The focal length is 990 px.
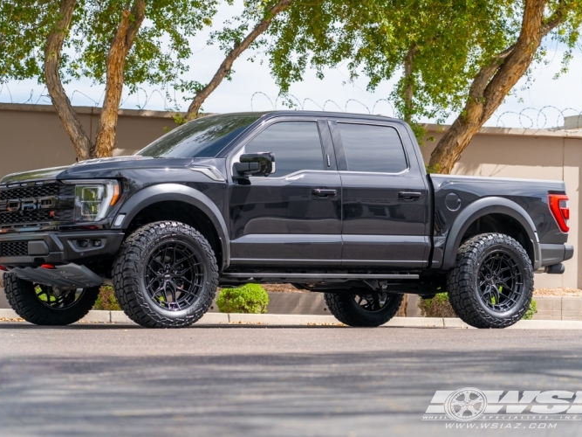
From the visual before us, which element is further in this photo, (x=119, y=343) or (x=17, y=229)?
(x=17, y=229)

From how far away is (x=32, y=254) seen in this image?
8362mm

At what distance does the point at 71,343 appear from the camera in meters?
6.92

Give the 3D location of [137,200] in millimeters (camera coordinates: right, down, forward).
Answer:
(-1279, -149, 8265)

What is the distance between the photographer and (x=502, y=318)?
32.3 ft

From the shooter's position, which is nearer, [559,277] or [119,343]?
[119,343]

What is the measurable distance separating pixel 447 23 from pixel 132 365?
12.8 meters

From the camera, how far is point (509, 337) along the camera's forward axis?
27.0ft

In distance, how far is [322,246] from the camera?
9184 mm

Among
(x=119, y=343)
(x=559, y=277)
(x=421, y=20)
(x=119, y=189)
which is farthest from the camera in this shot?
(x=559, y=277)

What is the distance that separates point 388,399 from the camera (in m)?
4.49

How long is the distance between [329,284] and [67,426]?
262 inches

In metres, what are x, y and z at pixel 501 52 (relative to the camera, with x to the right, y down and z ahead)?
(3.89, -3.08, 18.45)

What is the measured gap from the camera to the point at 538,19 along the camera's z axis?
688 inches

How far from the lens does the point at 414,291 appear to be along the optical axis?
34.2 ft

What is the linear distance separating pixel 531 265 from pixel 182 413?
6.85m

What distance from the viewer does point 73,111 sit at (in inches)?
658

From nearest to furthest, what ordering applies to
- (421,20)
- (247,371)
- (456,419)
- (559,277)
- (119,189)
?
1. (456,419)
2. (247,371)
3. (119,189)
4. (421,20)
5. (559,277)

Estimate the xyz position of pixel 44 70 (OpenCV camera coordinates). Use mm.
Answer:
(-4130, -2474, 16570)

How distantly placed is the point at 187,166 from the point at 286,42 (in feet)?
35.4

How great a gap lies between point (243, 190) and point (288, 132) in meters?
0.90

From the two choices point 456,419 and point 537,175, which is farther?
point 537,175

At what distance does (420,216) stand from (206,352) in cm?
397
